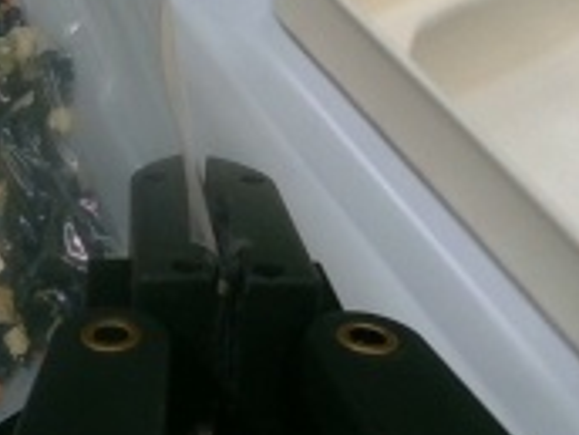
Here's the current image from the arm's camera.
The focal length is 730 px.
Where along the depth axis is the point at (176, 210), counting from the camera? I need it in centimeters. Say it as you would aloud.
nine centimetres
Where along the depth axis is the point at (257, 322), counting from the camera? I need it in centimeters. Say it as you would aloud.
eight centimetres
Where along the depth axis is the point at (210, 251), counting from the camera? I need it in centimeters. Say it as you would aloud.
nine centimetres
Where along the depth axis is the point at (244, 359), counting from the camera? I need it in centimeters. Say it as you would aloud.
eight centimetres
Where along the depth axis is the point at (92, 328), counting from the camera? I need it in centimeters. Say it as you would aloud.
seven centimetres
